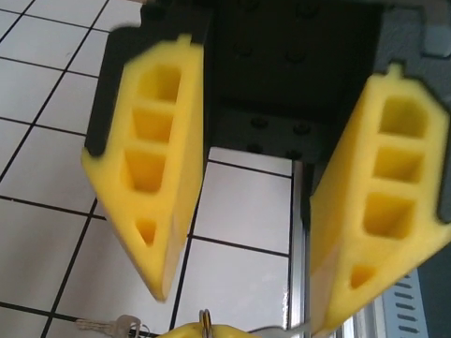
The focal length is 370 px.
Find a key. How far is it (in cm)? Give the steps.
Location: (118, 329)
Edges: (82, 330), (139, 330)
Size in the image = 139 - 82 = 57 px
Actual size ≈ 4.7 cm
Distance from the camera = focal length * actual size / size in the image = 370 * 4.7 / 57 = 30.5 cm
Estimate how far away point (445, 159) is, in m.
0.085
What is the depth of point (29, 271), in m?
0.323
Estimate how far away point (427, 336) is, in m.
0.334
